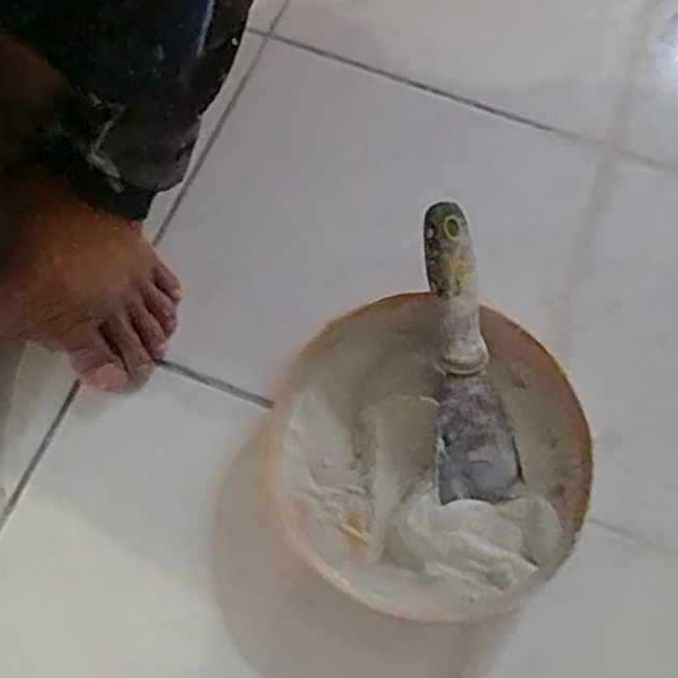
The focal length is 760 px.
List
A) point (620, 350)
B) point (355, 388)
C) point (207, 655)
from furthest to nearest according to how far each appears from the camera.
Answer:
1. point (620, 350)
2. point (355, 388)
3. point (207, 655)

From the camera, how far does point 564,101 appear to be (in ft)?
2.101

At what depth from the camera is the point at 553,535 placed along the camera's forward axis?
18.63 inches

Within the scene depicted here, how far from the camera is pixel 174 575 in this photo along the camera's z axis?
1.563 ft

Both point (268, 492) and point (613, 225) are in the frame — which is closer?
point (268, 492)

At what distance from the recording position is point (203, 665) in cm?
45.6

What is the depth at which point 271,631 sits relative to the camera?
46.6cm

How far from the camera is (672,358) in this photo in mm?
564

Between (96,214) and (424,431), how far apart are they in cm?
24.6

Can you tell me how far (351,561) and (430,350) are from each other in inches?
5.63

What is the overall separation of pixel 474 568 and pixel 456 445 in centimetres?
7.6

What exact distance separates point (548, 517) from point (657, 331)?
18.5cm

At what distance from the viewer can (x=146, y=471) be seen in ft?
1.644

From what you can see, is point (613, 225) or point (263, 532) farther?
point (613, 225)

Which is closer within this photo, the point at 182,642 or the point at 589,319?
the point at 182,642

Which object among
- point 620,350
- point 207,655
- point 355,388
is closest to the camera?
point 207,655

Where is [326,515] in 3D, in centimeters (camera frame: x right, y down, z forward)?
(-0.8, 11.3, 49.0)

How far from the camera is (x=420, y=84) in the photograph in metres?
0.639

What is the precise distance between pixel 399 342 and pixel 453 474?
0.091 metres

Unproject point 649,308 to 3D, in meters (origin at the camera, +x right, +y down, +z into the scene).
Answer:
(0.237, -0.023, 0.577)

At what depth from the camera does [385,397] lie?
1.638 ft

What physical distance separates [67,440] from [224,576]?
0.453 feet

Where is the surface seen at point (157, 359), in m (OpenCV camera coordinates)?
(-0.124, 0.014, 0.521)
